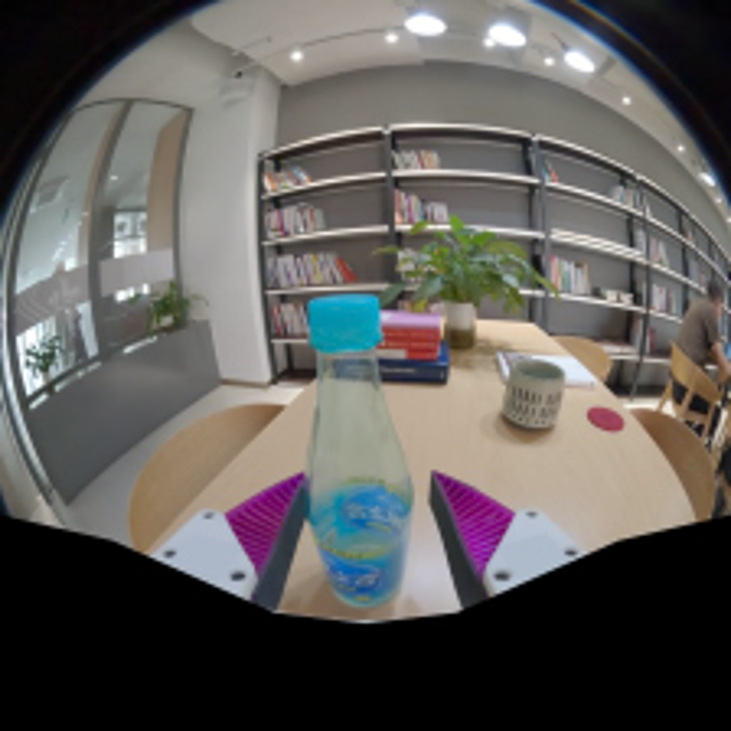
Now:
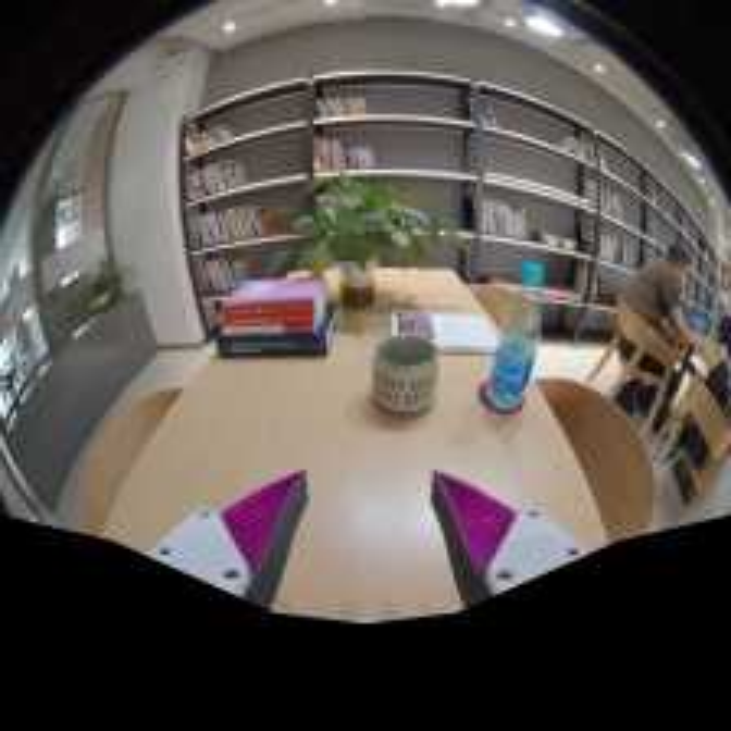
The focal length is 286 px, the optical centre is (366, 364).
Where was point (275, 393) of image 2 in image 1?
[403, 411]
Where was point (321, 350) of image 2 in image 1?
[441, 379]
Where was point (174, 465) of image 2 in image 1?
[290, 471]
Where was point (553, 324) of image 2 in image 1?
[612, 382]
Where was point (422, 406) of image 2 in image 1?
[550, 423]
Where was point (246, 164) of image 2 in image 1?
[325, 210]
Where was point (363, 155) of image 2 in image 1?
[440, 210]
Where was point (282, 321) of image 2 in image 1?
[405, 346]
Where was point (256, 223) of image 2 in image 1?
[334, 270]
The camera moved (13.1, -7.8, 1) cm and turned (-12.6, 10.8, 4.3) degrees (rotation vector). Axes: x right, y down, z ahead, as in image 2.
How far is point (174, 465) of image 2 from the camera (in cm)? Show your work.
In image 1: (290, 471)
Lens distortion: too large to triangulate
Depth ≈ 33.5 cm
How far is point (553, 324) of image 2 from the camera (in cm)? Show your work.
In image 1: (612, 382)
Lens distortion: too large to triangulate
Depth ≈ 227.7 cm
